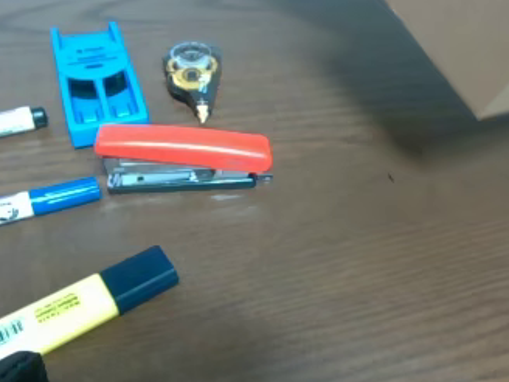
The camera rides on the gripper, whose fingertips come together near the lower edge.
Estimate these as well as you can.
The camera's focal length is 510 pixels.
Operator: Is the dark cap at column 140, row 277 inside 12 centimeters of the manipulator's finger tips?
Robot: no
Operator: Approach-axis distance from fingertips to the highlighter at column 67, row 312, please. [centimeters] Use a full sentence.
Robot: Projected onto the approach axis, the distance from the fingertips to the highlighter at column 67, row 312 comes to 11.8 centimeters.
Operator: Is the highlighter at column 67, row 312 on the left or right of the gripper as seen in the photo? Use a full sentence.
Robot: Relative to the end effector, the highlighter at column 67, row 312 falls on the left.
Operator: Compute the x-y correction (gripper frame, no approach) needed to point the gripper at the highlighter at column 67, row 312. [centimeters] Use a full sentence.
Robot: To center the highlighter at column 67, row 312 on the tool axis, the gripper moves 9.8 centimeters to the left and 7.8 centimeters down.
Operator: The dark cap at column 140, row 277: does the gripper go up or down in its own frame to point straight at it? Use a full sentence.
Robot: In the gripper frame, the vertical direction toward the dark cap at column 140, row 277 is down.
